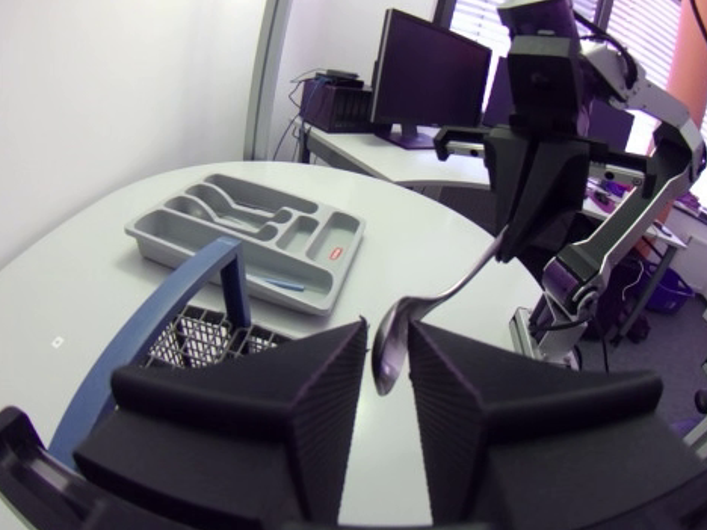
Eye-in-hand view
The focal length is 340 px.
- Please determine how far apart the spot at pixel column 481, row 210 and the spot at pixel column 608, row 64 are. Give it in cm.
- Looks like 199.9 cm.
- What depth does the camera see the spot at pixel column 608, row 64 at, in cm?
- Around 19.8 cm.
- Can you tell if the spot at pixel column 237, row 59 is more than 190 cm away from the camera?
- no
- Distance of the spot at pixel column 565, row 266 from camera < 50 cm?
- yes
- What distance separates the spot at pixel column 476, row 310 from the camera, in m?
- Close to 0.543 m.
